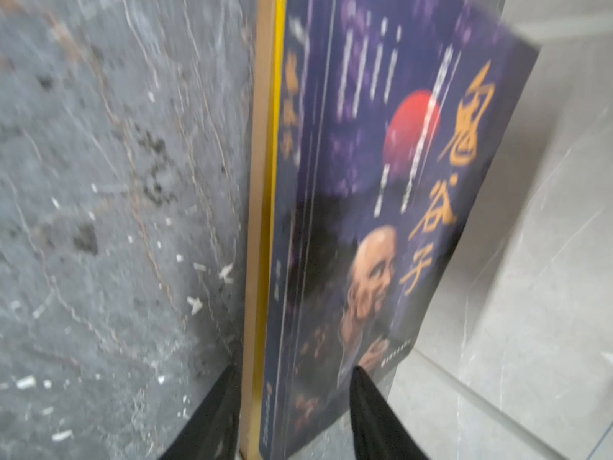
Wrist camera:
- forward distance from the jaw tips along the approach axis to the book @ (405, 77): 49 millimeters
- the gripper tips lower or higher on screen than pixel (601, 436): Higher
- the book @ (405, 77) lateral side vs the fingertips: Right
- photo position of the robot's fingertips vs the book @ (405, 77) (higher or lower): Lower
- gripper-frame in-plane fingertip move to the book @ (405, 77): Right by 40 millimeters, up by 93 millimeters
